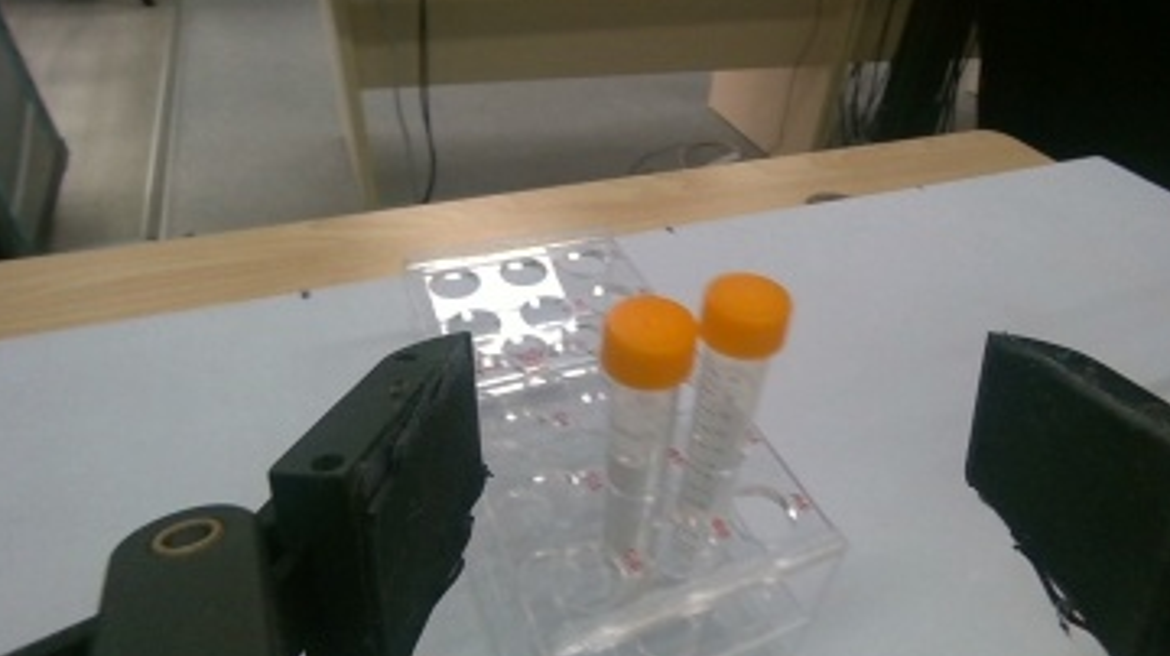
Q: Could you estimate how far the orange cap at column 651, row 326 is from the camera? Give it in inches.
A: The orange cap at column 651, row 326 sits about 6.0in away.
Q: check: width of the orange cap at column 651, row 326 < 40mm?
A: yes
